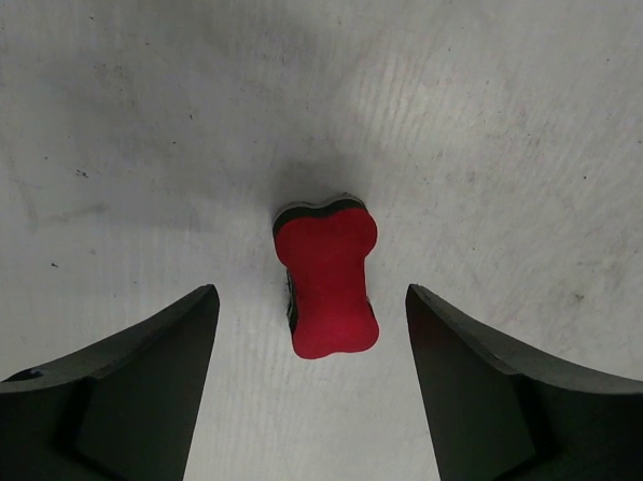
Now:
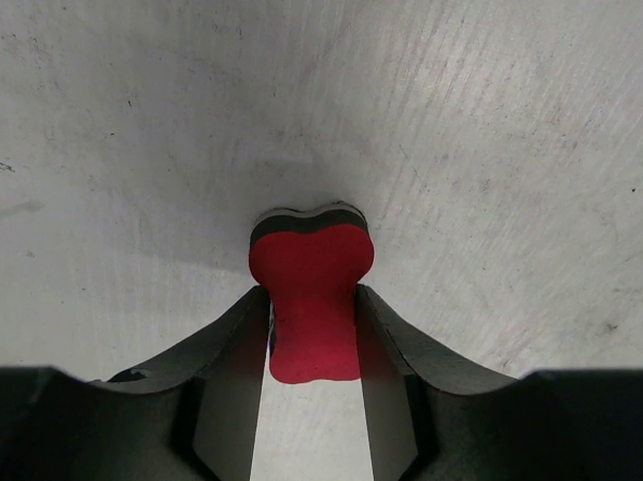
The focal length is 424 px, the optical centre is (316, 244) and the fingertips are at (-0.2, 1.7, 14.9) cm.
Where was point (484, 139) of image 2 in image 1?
[469, 139]
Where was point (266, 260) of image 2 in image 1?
[289, 246]
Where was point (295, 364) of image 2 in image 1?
[314, 339]
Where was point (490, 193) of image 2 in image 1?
[476, 183]
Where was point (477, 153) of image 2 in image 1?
[464, 150]
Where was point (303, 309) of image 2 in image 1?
[320, 286]
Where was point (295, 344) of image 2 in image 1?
[314, 320]
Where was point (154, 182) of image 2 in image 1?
[205, 183]
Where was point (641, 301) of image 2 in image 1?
[600, 272]
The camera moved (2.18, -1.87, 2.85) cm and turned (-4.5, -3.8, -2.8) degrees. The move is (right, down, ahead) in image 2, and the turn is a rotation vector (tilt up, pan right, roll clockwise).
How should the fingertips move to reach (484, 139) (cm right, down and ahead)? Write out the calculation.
In image 1: (469, 139)
Lens distortion: small
Corrected for the turn = (469, 139) rotated by (4.5, 3.8, 2.8) degrees = (512, 108)
Parallax in y = 108 − 139 = -31 px
Pixels from centre = 108 − 244 = -136 px
Depth = (focal length × move down − pixels from centre × move ahead) / parallax = (424 × (-1.87) − (-136) × 2.85) / (-31) = (-792.88 − (-387.6)) / (-31) = -405.28 / (-31) = 13.1 cm
Right of the camera = (x − centre x) × depth / focal length = (484 − 316) × 13.1 / 424 = 5.2 cm
Down from the camera = (y − centre y) × depth / focal length = (139 − 244) × 13.1 / 424 = -3.2 cm
From the fingertips = (right, down, depth) − fingertips = (5.2, -3.2, 13.1) − (-0.2, 1.7, 14.9) = (5.4, -4.9, -1.8) cm
Is that point where the fingertips would close? no
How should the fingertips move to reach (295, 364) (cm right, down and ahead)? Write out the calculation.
In image 1: (314, 339)
Lens distortion: small
Corrected for the turn = (314, 339) rotated by (4.5, 3.8, 2.8) degrees = (338, 305)
Parallax in y = 305 − 364 = -59 px
Pixels from centre = 305 − 244 = 61 px
Depth = (focal length × move down − pixels from centre × move ahead) / parallax = (424 × (-1.87) − 61 × 2.85) / (-59) = (-792.88 − 173.85) / (-59) = -966.73 / (-59) = 16.4 cm
Right of the camera = (x − centre x) × depth / focal length = (295 − 316) × 16.4 / 424 = -0.8 cm
Down from the camera = (y − centre y) × depth / focal length = (364 − 244) × 16.4 / 424 = 4.6 cm
From the fingertips = (right, down, depth) − fingertips = (-0.8, 4.6, 16.4) − (-0.2, 1.7, 14.9) = (-0.6, 2.9, 1.5) cm
Is that point where the fingertips would close? no
